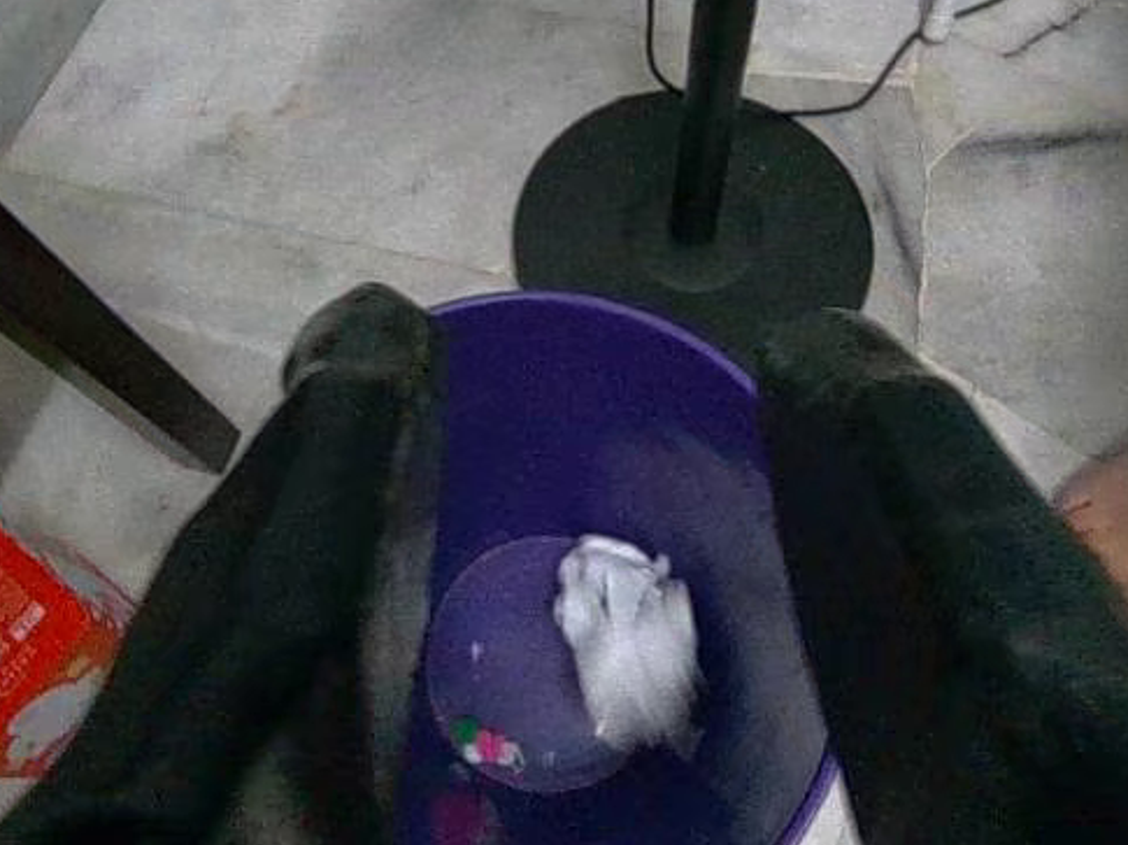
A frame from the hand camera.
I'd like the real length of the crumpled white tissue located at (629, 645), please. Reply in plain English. The real-world length of the crumpled white tissue located at (629, 645) comes to approximately 12.4 cm.
